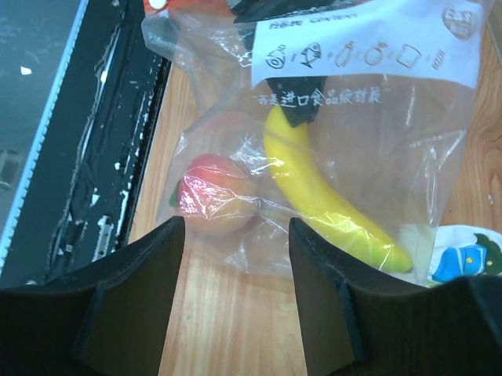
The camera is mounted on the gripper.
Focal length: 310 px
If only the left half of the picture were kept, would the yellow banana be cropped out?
yes
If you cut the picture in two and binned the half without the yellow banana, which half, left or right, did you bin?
left
